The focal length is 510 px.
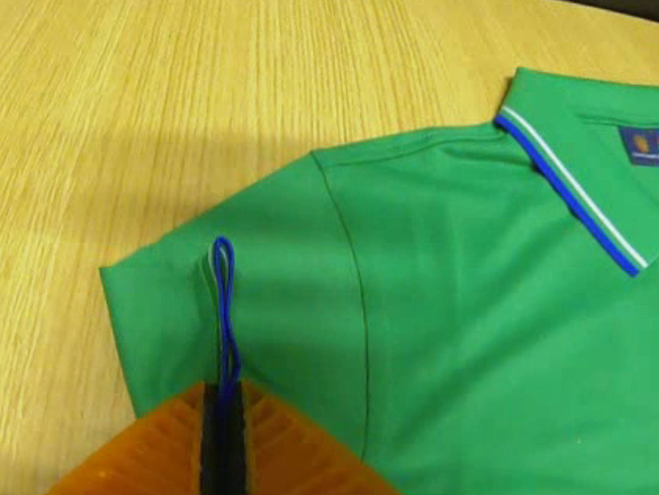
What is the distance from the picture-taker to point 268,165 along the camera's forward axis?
0.664 ft

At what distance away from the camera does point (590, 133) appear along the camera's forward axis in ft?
0.74

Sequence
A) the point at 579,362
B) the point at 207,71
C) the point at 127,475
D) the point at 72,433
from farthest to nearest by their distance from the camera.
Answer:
the point at 207,71 > the point at 579,362 > the point at 72,433 > the point at 127,475

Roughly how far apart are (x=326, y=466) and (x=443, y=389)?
2.72 inches

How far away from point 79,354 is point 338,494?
0.11m

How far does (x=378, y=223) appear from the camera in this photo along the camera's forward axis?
0.630 feet

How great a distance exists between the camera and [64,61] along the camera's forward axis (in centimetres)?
21.9

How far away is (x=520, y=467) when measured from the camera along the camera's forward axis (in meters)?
0.15

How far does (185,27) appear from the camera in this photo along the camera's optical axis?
24.1 cm

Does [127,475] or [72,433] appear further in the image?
[72,433]

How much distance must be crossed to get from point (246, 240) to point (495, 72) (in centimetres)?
17.7

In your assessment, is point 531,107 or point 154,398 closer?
point 154,398

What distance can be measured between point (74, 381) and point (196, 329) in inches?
1.85

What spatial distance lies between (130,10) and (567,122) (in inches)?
9.94

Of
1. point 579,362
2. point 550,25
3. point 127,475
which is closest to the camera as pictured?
point 127,475

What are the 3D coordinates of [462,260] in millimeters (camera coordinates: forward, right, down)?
(188, 51, 7)

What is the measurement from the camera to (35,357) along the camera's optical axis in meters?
0.15

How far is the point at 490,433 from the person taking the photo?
0.509ft

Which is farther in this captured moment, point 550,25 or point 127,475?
point 550,25

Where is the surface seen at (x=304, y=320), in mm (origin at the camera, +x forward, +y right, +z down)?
(170, -8, 28)

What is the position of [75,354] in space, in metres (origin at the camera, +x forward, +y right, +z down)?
(0.152, -0.084, 0.044)

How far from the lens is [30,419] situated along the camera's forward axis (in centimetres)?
13.7

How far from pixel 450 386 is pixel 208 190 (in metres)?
0.12
